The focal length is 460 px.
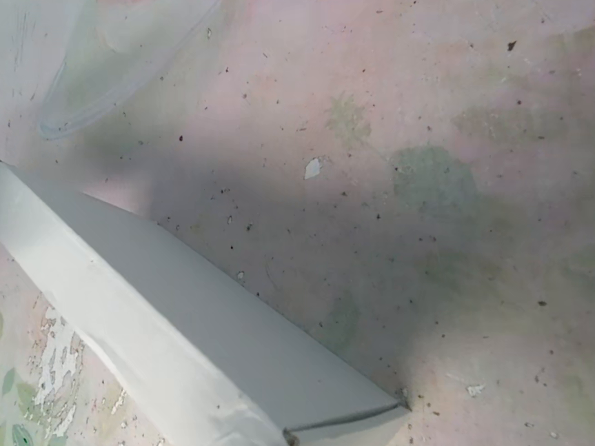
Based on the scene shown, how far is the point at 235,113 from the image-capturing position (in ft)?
1.069

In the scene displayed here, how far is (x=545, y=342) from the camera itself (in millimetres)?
228

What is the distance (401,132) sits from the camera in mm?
277

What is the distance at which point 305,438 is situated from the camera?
5.03 inches

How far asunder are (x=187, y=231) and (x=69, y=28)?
25.9cm

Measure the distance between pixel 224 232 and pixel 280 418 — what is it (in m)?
0.190

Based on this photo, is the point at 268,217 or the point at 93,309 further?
the point at 268,217

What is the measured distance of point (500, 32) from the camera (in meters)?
0.269

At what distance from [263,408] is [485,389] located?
139mm

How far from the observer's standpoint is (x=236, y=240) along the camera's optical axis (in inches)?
11.90

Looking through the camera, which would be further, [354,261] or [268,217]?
[268,217]

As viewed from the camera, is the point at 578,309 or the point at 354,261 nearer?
the point at 578,309

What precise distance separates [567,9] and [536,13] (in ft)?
0.037

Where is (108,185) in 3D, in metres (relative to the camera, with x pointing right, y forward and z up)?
(-0.155, 0.364, 0.028)

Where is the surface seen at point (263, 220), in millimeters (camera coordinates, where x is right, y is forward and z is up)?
(-23, 297, 0)

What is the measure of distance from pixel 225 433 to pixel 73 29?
0.427 metres

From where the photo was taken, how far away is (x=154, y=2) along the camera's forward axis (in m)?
0.387

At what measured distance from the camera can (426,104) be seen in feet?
0.901

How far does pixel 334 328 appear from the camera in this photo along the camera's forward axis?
264 mm

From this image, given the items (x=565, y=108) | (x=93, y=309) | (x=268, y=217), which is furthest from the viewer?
(x=268, y=217)

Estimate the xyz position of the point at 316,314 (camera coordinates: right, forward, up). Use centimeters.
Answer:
(0.8, 27.0, -5.0)

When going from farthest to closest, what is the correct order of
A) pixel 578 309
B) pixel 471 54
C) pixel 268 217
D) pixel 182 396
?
pixel 268 217, pixel 471 54, pixel 578 309, pixel 182 396

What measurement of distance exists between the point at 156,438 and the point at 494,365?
205 millimetres
